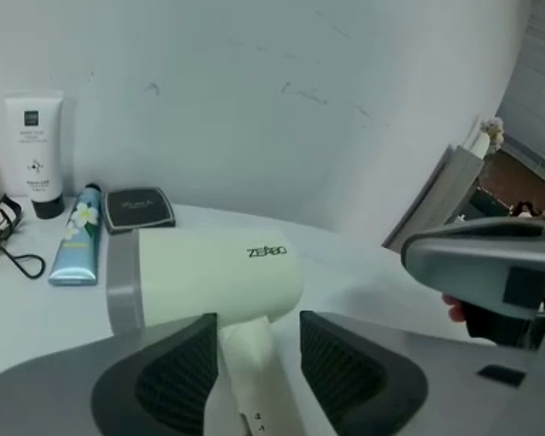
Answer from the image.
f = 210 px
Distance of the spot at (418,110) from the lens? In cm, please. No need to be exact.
About 46 centimeters
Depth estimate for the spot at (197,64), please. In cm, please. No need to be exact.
About 18 centimeters
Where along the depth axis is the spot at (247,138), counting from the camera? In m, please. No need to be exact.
About 0.27 meters
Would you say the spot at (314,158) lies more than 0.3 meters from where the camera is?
Yes
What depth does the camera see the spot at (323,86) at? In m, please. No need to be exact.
About 0.28 meters
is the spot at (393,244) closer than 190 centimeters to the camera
Yes
